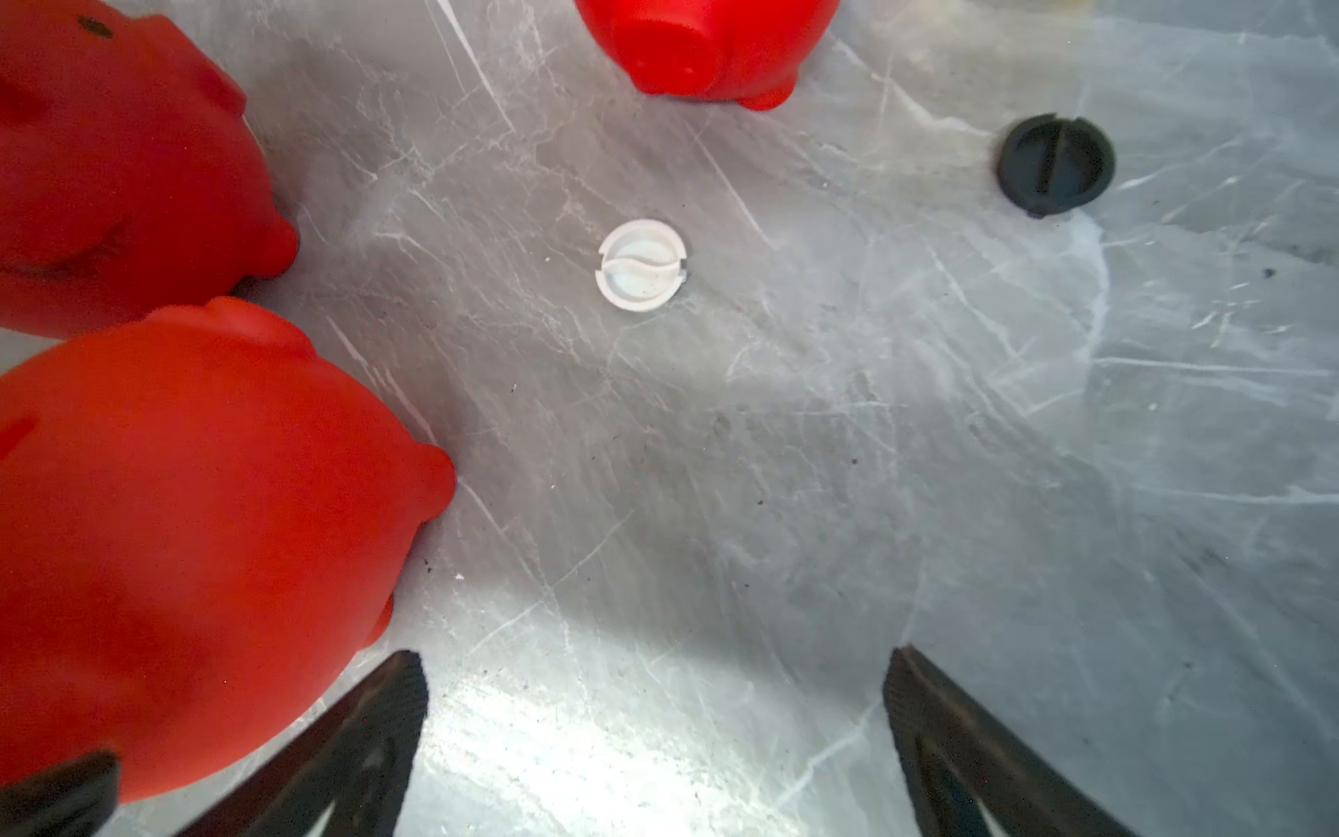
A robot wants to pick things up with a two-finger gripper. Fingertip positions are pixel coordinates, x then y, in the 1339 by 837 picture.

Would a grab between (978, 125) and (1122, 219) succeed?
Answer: Yes

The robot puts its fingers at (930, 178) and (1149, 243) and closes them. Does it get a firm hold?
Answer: No

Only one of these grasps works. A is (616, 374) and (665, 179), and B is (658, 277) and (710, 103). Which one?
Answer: A

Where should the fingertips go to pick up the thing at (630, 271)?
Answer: [[577, 301], [711, 244]]

